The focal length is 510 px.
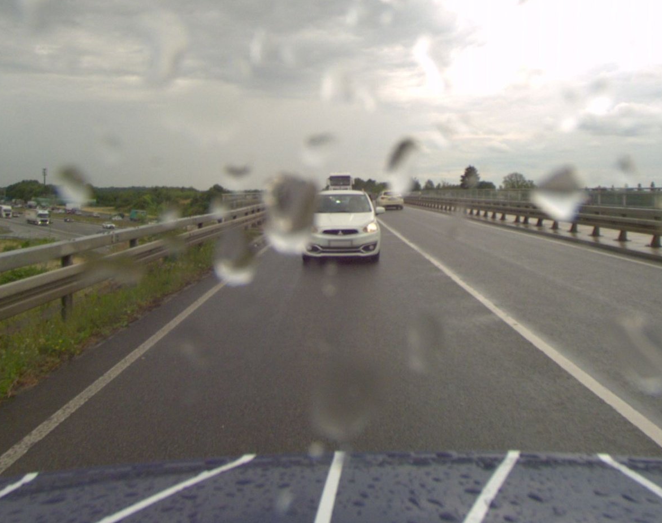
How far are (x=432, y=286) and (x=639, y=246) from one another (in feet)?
22.8

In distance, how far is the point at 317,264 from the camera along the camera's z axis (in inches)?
430

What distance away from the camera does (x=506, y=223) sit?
69.0ft

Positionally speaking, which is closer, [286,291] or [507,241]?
[286,291]

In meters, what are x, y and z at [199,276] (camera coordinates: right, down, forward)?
(-2.54, 0.25, 10.17)

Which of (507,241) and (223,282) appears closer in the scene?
(223,282)

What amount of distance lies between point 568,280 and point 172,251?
694 cm

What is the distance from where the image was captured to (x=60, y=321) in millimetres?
6302

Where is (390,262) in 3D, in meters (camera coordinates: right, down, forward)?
(1.31, 0.00, 11.27)

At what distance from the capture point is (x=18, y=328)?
16.0ft

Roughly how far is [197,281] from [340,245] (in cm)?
275

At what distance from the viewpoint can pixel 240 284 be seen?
29.7 feet

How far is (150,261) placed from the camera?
823 cm

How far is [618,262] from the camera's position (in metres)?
10.6

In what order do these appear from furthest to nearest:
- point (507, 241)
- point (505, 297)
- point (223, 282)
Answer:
point (507, 241), point (223, 282), point (505, 297)

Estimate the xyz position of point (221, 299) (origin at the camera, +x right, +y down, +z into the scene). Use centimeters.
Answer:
(-163, 55, 789)

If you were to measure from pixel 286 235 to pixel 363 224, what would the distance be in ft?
25.2

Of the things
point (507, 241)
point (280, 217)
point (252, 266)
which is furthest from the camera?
point (280, 217)

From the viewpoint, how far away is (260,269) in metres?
10.7

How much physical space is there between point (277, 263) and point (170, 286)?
9.55 feet

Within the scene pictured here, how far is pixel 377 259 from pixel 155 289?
476 cm

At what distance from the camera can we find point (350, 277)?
10146mm

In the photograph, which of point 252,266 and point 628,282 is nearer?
point 628,282
